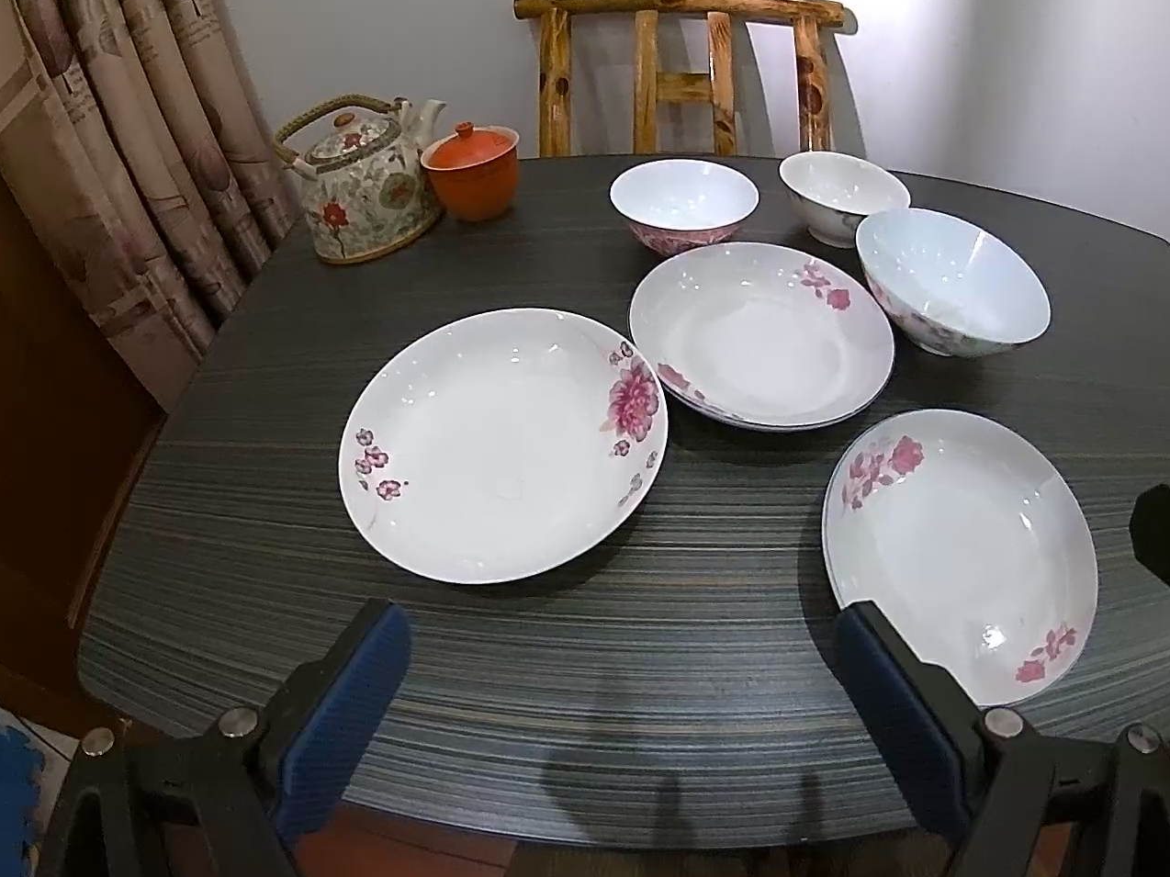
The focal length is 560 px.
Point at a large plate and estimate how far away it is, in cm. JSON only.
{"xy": [503, 442], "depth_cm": 32.4}
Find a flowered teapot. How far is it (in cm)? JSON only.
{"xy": [365, 194], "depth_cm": 41.3}
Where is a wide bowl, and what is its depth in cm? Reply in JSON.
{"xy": [677, 206], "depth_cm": 43.3}
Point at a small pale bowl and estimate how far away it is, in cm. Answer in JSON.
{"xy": [836, 189], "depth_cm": 43.3}
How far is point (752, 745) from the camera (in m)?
0.22
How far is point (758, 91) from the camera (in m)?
0.65
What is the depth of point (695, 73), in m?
0.59
